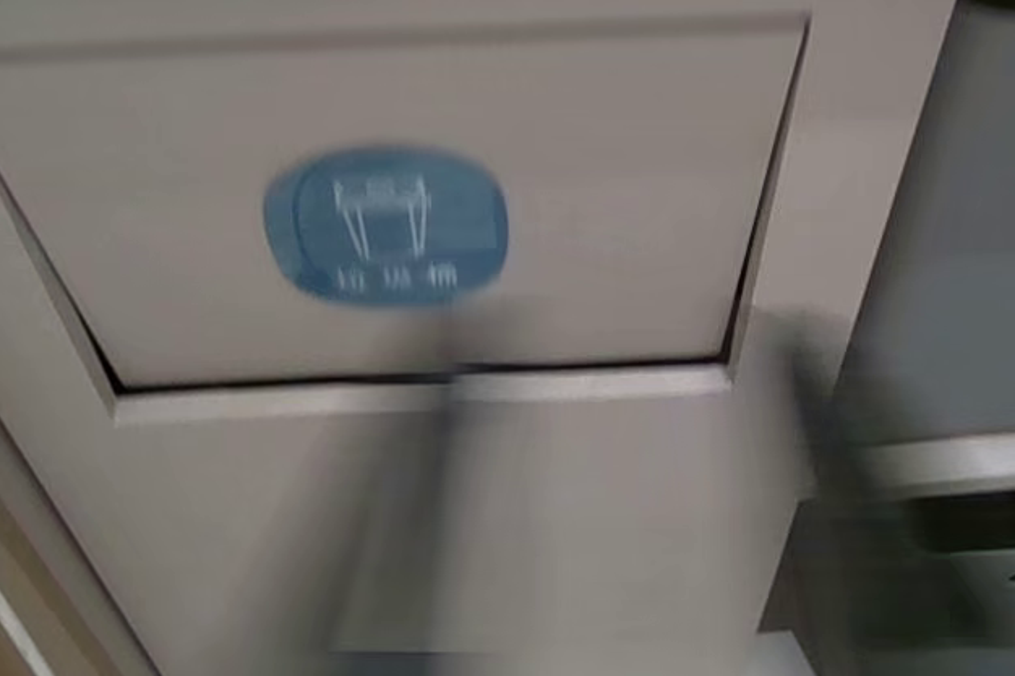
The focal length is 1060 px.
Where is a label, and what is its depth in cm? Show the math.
Pixel: (386, 213)
Endpoints: (265, 226), (506, 226)
Size in the image = 506 - 265 = 241 px
Physical size ~ 9.8 cm
Distance from the camera = focal length * physical size / size in the image = 1060 * 9.8 / 241 = 43.1 cm
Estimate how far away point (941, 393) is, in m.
0.598
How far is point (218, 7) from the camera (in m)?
0.342
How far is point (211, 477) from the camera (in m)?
0.540
